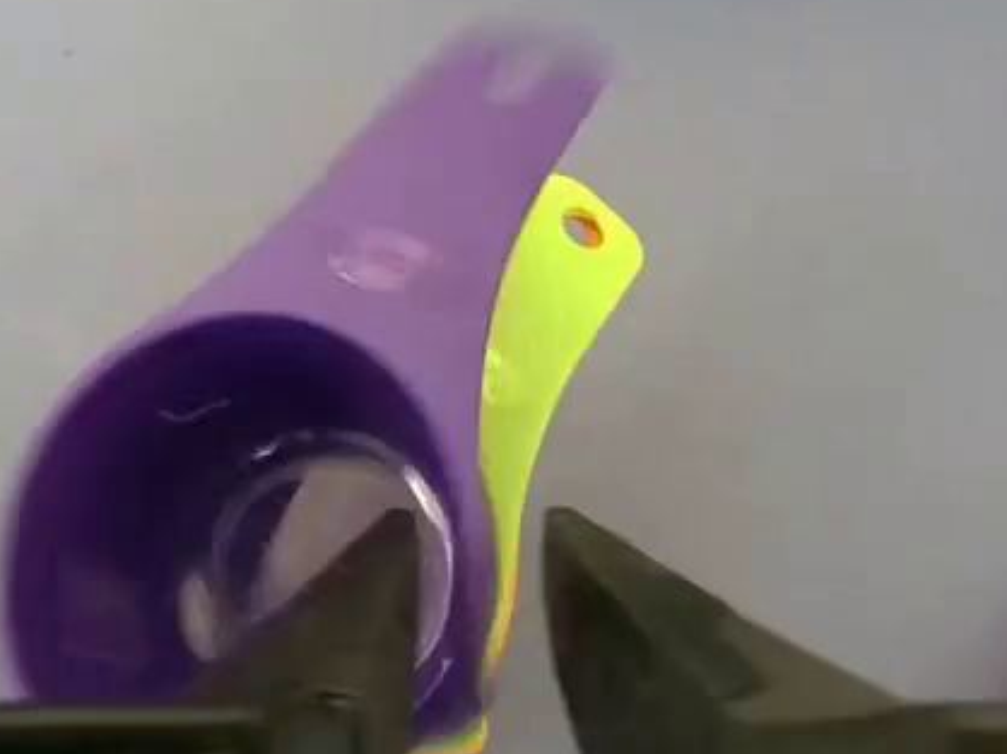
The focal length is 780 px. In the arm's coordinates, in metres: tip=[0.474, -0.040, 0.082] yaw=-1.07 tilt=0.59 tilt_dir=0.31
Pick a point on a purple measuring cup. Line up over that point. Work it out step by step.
Purple measuring cup: pixel (338, 280)
Where the gripper would land: (412, 560)
Offset right in the image ≈ -0.020 m
Offset up in the image ≈ 0.042 m
Image right, in the arm's axes = (cos(yaw), sin(yaw)) = (cos(-1.07), sin(-1.07)) = (0.480, -0.877)
Image up, in the arm's axes = (-sin(yaw), cos(yaw)) = (0.877, 0.480)
Move = offset right × image right + offset up × image up = -0.020 × (0.480, -0.877) + 0.042 × (0.877, 0.480) = (0.027, 0.038) m
Goal = tip + move = (0.474, -0.040) + (0.027, 0.038) = (0.501, -0.002) m
Distance to move = √(0.027² + 0.038²) = 0.047 m
Lined up before the move (within 0.02 m)? 0.047 ≥ 0.02, so no
